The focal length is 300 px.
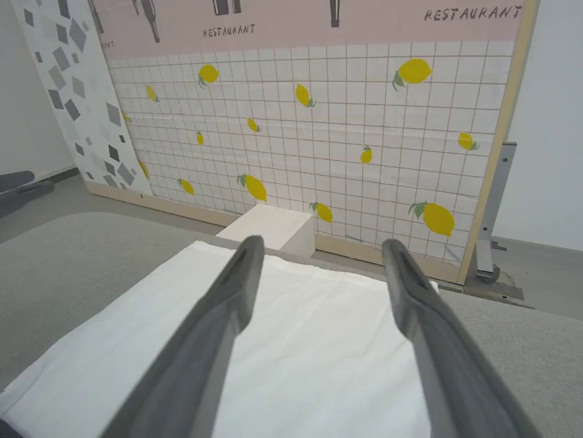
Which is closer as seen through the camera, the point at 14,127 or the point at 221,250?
the point at 221,250

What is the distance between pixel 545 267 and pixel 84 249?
109.3 cm

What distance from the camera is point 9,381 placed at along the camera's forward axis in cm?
28.0

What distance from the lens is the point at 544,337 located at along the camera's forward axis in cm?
27.2

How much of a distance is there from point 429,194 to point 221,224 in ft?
2.523

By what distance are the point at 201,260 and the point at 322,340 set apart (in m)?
0.212

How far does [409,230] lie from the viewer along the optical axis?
788 millimetres

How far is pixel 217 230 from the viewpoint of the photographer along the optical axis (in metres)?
1.157

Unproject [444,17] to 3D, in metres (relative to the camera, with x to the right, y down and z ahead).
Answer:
(0.292, -0.384, 0.542)

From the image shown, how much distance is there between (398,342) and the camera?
0.910ft

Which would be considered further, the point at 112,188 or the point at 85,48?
the point at 112,188

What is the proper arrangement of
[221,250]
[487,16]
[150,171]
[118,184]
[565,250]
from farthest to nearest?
1. [118,184]
2. [150,171]
3. [565,250]
4. [487,16]
5. [221,250]

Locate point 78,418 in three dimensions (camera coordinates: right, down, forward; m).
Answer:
(-0.173, 0.161, 0.245)

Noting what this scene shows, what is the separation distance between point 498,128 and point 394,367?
1.843ft

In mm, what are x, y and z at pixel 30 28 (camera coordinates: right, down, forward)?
(-1018, -741, 1171)

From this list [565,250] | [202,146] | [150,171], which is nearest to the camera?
[565,250]

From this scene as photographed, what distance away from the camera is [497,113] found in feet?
1.869

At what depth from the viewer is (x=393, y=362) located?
0.261 m

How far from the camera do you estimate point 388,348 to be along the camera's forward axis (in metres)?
0.273

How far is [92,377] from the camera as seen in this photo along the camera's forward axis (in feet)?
0.906

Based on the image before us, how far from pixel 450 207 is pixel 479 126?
19.5 cm

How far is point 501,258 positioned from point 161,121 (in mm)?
1193

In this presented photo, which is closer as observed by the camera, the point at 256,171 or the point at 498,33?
the point at 498,33
